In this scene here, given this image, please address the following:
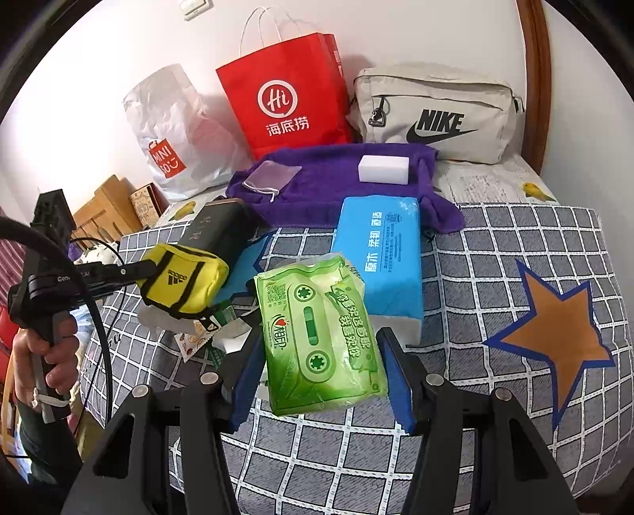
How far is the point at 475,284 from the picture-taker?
0.228 meters

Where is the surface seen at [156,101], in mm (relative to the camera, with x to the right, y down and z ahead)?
(-338, -344, 320)

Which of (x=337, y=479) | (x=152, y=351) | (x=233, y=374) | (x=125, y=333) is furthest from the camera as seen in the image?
(x=125, y=333)

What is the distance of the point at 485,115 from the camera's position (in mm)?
311

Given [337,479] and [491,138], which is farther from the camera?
[491,138]

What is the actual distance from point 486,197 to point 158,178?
705 mm

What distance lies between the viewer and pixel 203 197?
51.9cm

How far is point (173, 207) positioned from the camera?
0.544m

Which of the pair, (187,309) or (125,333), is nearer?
(187,309)

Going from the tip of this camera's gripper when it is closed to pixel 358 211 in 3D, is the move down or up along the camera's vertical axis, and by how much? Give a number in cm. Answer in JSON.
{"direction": "up", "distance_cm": 9.9}

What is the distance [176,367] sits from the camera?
244 mm

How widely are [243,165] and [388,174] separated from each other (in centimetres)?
35.5

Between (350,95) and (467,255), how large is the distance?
1.433 feet

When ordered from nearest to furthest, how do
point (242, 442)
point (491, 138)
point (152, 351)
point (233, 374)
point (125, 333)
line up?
1. point (233, 374)
2. point (242, 442)
3. point (152, 351)
4. point (125, 333)
5. point (491, 138)

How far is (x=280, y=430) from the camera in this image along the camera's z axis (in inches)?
7.23

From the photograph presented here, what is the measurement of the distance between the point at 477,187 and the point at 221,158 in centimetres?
52.0

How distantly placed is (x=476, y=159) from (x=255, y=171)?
0.444m

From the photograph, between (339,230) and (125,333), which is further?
(125,333)

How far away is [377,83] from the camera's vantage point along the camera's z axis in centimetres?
35.2

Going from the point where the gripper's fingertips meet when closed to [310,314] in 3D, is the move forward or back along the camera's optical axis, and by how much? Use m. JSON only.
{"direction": "back", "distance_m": 0.025}

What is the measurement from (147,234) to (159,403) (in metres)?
0.525

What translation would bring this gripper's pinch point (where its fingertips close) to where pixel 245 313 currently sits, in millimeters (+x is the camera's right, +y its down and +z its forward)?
(-92, 15, 149)

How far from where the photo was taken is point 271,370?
96 mm

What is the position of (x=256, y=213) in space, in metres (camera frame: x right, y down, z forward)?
(-0.100, -0.085, 0.354)

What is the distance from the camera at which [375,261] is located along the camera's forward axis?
0.206 metres

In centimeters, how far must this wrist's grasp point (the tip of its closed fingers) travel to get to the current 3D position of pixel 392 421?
11.4

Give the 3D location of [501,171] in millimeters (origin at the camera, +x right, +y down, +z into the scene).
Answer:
(348, -190, 351)
